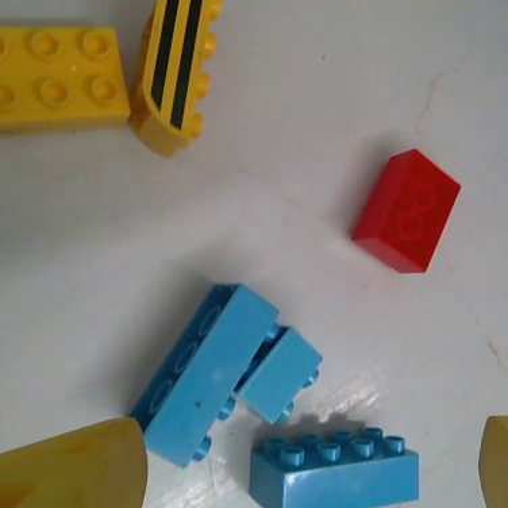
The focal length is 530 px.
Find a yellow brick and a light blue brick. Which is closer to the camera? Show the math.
Yellow brick: pixel (39, 79), depth ≈ 17.6 cm
Light blue brick: pixel (283, 369), depth ≈ 19.6 cm
Comparison: 17.6 < 19.6
Closer to the camera: yellow brick
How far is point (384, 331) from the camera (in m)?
0.255
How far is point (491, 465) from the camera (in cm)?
8.9
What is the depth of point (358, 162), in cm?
25.5
